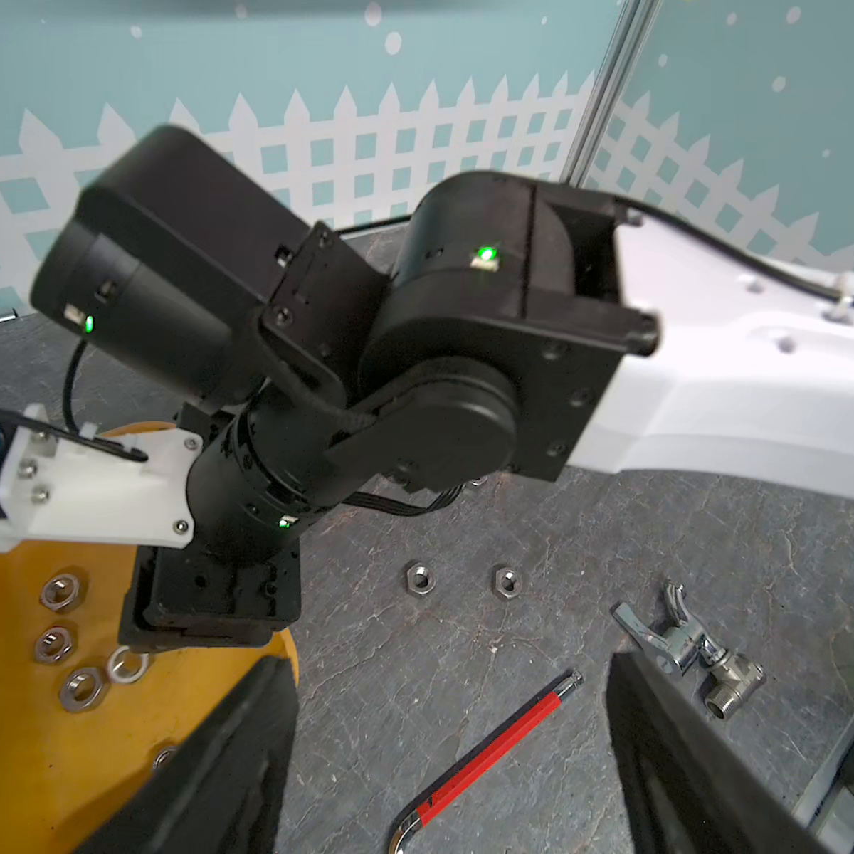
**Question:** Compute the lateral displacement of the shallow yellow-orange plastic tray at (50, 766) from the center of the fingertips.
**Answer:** 24.8 centimeters left

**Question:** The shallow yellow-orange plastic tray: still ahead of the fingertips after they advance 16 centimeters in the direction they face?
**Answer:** No

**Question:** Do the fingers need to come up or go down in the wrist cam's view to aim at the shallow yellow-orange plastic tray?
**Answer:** Down

